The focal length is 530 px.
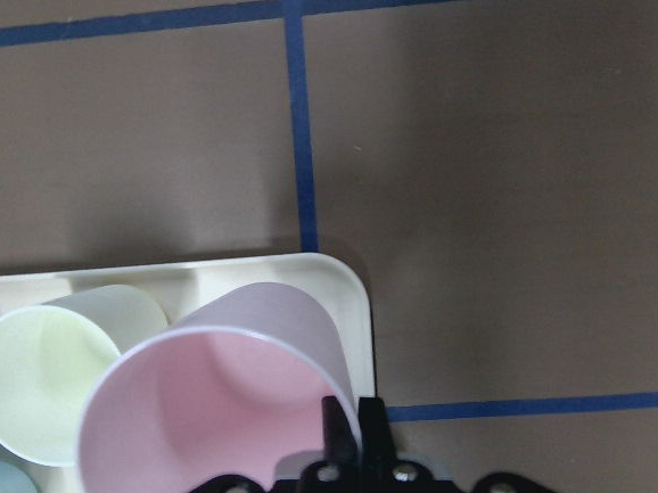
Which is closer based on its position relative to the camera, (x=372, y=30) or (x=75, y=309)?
(x=75, y=309)

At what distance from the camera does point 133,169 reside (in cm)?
30.3

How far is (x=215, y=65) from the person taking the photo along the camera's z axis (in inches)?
11.46

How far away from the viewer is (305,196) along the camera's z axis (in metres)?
0.303

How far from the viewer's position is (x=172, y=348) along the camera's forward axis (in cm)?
19.5

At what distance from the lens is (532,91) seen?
0.289 meters

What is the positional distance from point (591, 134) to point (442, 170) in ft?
0.272

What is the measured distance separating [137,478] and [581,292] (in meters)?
0.255

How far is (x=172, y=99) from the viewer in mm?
295

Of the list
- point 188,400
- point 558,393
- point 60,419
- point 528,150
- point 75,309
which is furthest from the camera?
point 558,393

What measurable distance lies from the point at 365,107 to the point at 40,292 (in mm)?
221

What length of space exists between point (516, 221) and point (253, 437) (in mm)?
188

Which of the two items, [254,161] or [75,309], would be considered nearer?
[75,309]

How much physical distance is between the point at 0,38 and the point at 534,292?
0.337 meters

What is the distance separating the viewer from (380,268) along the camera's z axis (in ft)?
1.014

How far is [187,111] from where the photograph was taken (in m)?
0.296

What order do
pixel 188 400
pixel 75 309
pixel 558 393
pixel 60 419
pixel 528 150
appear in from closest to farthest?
pixel 188 400 < pixel 75 309 < pixel 60 419 < pixel 528 150 < pixel 558 393

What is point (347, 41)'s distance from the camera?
287 mm

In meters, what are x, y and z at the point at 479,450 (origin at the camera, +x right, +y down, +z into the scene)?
(0.092, 0.125, 0.327)

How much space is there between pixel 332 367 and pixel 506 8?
22.7 cm

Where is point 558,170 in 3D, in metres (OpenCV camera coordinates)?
(0.128, -0.043, 0.296)

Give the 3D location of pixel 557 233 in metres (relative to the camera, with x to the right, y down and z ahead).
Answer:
(0.130, -0.007, 0.303)

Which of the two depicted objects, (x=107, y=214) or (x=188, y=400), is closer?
(x=188, y=400)
